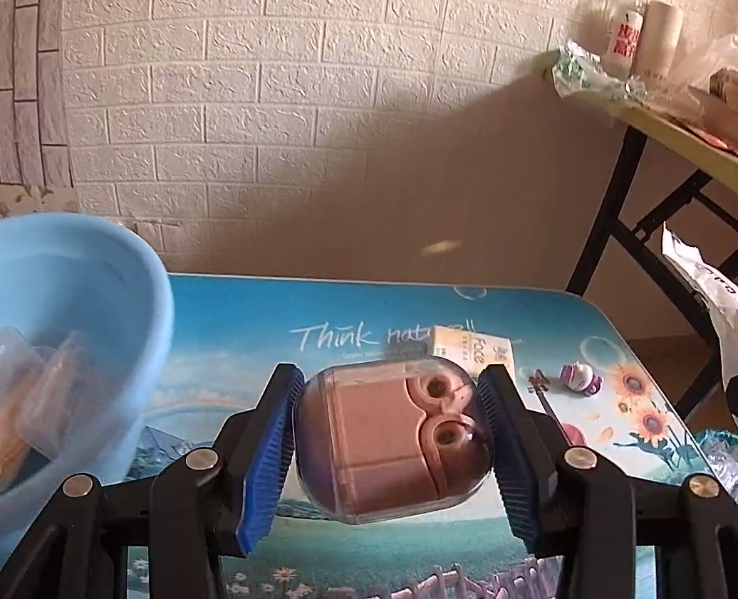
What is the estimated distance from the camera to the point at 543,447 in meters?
0.08

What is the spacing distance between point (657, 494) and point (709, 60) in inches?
32.03

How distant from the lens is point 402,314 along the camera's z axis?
37.7cm

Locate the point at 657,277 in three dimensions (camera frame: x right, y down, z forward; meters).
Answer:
(0.465, -0.026, 0.599)

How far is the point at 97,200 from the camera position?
0.75 m

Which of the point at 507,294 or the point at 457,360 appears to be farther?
the point at 507,294

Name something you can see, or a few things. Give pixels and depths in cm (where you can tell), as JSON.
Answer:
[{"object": "clear rounded case", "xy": [392, 442]}, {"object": "light blue basin", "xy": [122, 250], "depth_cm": 24.1}, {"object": "small table", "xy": [221, 321], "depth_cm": 34.0}, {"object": "small box", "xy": [474, 346], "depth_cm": 31.9}]

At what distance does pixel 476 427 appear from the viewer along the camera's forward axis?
0.323 feet

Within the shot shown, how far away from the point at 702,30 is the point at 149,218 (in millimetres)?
1233

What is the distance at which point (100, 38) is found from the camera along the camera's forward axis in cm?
56.0

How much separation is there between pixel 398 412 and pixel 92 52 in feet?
2.71

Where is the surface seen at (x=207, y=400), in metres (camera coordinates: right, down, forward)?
(-0.108, 0.069, 0.275)

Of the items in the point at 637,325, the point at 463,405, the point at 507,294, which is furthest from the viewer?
the point at 637,325

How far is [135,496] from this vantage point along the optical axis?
0.239ft

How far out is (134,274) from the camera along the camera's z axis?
0.764 ft

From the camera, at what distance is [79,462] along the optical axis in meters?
0.12

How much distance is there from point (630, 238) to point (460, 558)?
2.207 ft

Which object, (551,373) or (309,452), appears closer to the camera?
(309,452)
